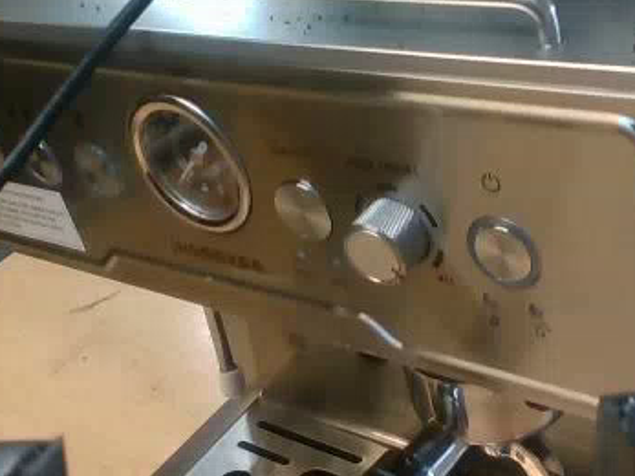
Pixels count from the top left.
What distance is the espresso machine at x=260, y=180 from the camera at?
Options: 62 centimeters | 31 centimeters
31 centimeters
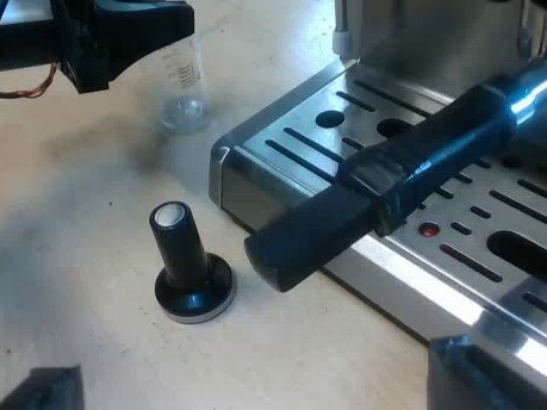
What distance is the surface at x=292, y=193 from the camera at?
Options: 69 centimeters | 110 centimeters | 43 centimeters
43 centimeters
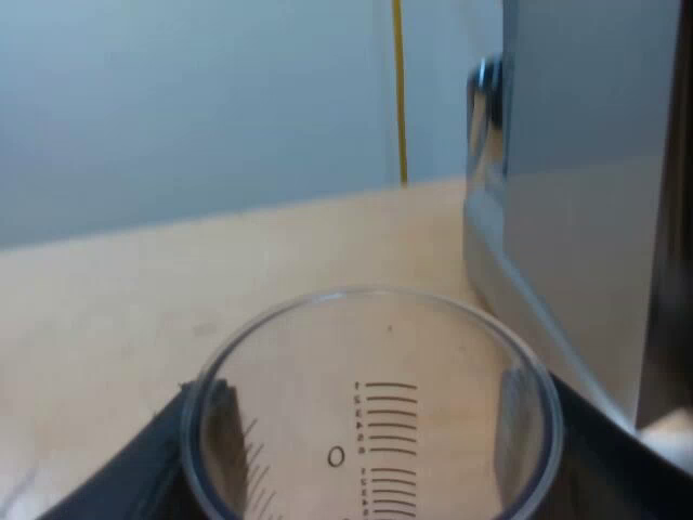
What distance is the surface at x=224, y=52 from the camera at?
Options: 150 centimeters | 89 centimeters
89 centimeters
